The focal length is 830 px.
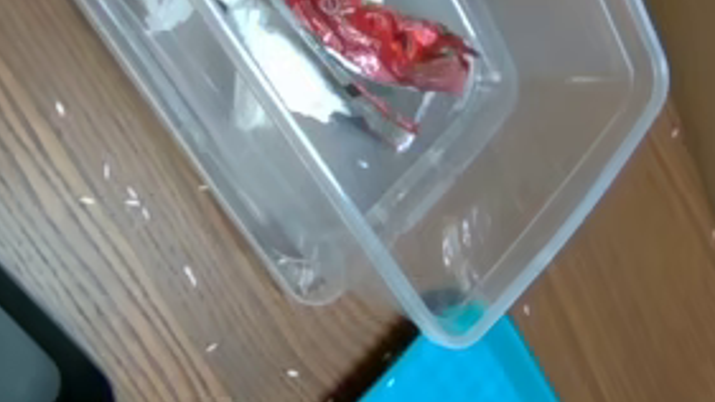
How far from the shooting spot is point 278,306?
0.42 metres

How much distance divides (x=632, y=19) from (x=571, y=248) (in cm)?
19.1

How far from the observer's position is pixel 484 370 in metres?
0.51

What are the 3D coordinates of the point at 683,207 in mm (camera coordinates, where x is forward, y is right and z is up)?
(620, 230, -4)

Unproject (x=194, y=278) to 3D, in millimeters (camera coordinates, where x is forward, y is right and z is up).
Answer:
(386, -77, -36)

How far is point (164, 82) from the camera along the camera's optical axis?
14.00 inches

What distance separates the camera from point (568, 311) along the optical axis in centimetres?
55.4

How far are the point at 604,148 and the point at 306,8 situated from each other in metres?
0.16

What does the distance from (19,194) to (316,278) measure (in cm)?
15.1

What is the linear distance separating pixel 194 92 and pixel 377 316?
0.551 ft

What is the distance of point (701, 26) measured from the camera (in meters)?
0.55

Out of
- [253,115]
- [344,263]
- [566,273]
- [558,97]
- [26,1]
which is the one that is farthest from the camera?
[566,273]

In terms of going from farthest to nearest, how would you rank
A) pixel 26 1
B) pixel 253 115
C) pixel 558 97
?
pixel 558 97
pixel 253 115
pixel 26 1

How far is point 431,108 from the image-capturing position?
0.46 m

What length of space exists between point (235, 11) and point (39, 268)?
14.0cm

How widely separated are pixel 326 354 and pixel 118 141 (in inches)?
6.38

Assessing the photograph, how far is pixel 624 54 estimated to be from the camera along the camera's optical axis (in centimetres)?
41.2

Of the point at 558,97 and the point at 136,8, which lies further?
the point at 558,97

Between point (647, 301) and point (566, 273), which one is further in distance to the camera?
point (647, 301)

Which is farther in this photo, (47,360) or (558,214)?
(558,214)

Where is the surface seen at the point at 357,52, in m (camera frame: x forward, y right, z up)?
(0.378, -0.001, 0.068)

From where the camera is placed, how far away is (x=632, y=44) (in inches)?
15.97

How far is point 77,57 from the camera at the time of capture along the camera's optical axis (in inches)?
13.37
